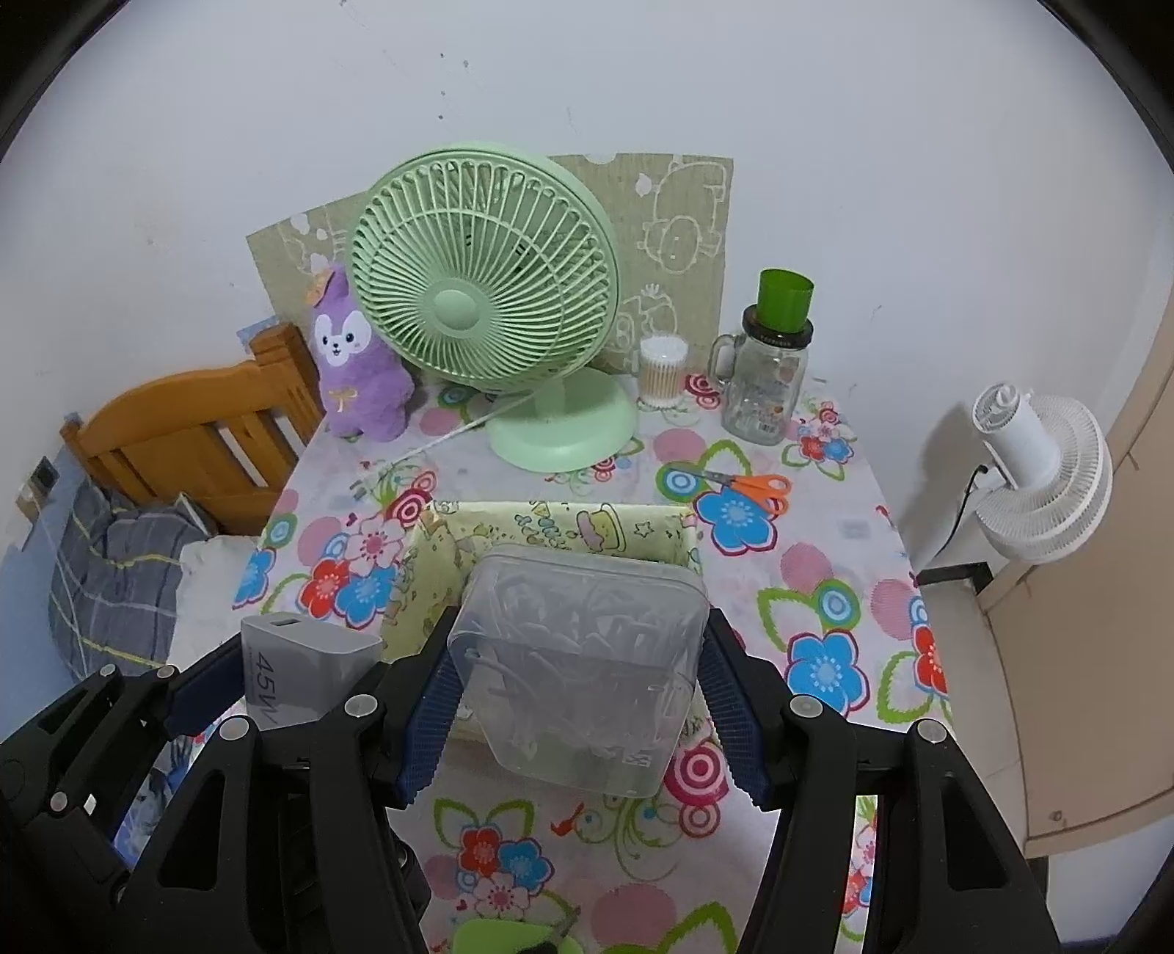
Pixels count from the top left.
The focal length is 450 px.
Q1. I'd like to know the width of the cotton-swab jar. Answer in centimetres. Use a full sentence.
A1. The physical width of the cotton-swab jar comes out to 5.1cm.

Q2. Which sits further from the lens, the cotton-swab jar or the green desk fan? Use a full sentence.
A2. Of the pair the green desk fan and the cotton-swab jar, the one farther out is the cotton-swab jar.

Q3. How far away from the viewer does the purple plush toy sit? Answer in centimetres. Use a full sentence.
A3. In camera coordinates, the purple plush toy has a depth of 46.9cm.

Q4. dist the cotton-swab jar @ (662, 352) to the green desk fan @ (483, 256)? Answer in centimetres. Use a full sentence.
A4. The estimated distance from the green desk fan @ (483, 256) to the cotton-swab jar @ (662, 352) is 26.7cm.

